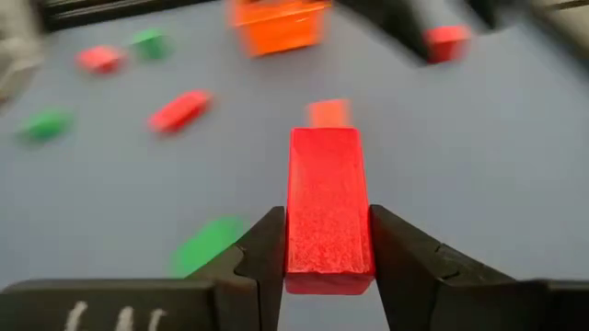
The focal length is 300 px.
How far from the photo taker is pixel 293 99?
0.354 m

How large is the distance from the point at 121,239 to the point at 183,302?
0.287 m

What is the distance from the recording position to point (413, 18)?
0.494 feet

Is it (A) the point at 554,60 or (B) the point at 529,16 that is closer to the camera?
(A) the point at 554,60

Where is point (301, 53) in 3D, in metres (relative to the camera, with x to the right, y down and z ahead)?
(0.008, -0.153, 0.405)

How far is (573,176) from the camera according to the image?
0.833 feet

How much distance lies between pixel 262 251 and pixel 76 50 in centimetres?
59.2

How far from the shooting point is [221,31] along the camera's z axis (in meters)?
0.465

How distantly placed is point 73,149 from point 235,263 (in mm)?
387

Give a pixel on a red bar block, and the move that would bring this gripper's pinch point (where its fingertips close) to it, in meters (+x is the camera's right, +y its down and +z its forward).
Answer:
(328, 207), offset (0.000, -0.005, -0.012)

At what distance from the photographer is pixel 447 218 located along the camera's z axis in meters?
0.248

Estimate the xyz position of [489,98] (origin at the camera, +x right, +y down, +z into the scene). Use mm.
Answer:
(207, -72, 315)

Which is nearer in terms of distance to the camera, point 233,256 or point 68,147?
point 233,256

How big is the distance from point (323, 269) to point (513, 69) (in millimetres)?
373

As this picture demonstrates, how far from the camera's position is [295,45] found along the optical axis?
0.402m

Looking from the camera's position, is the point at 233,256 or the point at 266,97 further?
the point at 266,97

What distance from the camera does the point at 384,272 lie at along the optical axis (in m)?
0.085

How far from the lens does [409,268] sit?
6.9 cm
